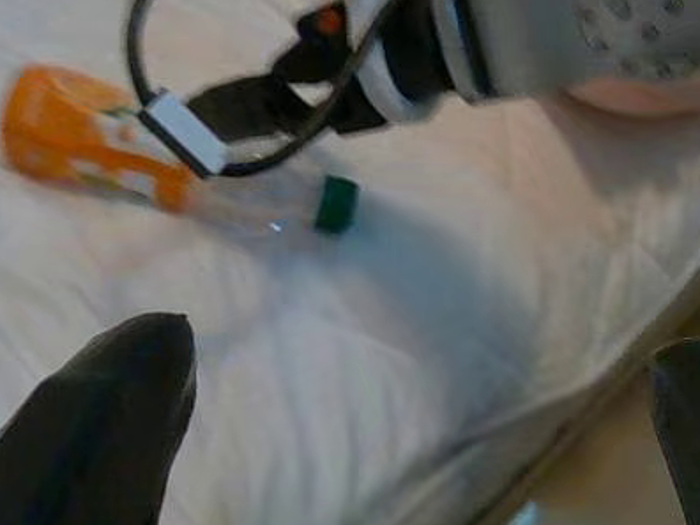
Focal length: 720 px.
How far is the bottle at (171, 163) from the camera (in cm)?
34.5
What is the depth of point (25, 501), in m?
0.061
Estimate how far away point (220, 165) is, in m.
0.265
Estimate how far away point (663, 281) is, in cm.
51.2
